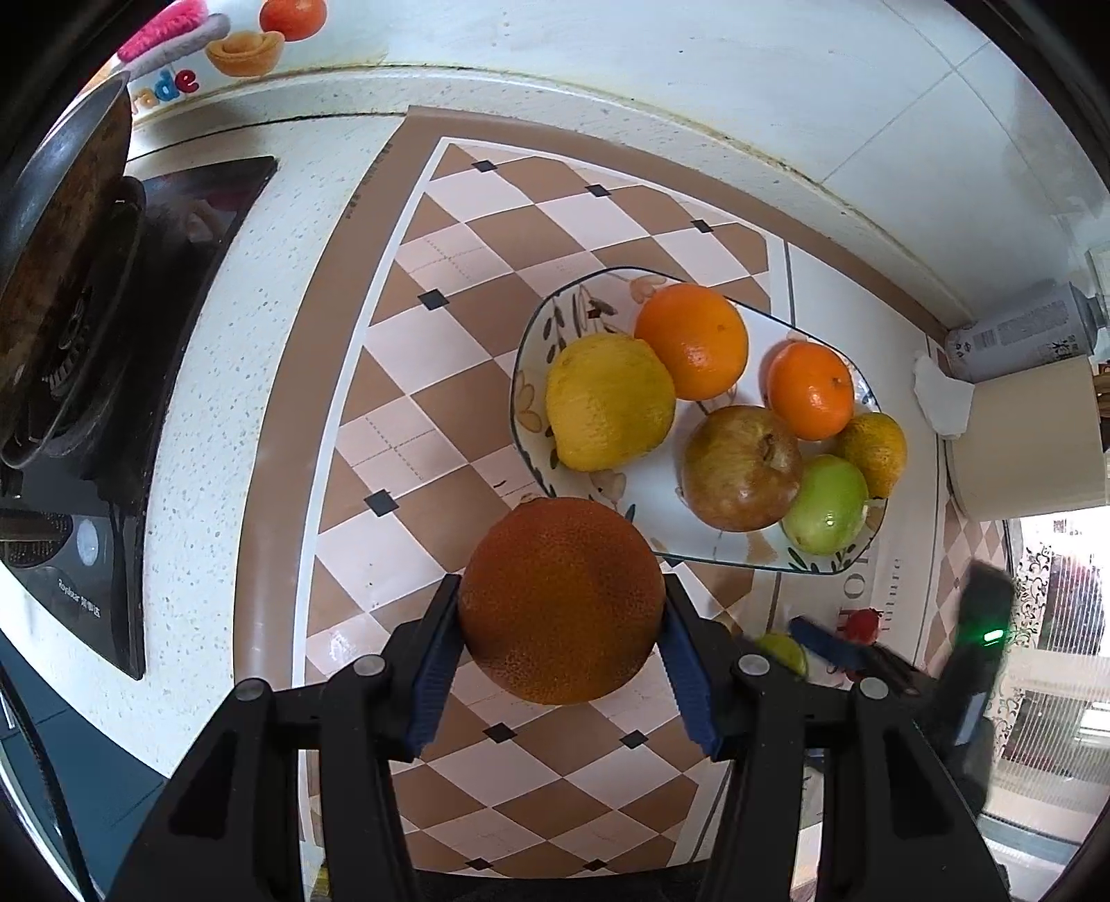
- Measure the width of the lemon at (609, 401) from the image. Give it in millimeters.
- about 58 mm
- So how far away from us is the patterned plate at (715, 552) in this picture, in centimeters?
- about 21.7 cm
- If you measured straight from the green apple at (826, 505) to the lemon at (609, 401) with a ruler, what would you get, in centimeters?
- about 14.0 cm
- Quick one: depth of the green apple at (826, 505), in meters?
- about 0.202 m
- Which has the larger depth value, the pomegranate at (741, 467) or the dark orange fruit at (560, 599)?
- the pomegranate
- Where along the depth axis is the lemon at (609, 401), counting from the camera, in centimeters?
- about 17.2 cm
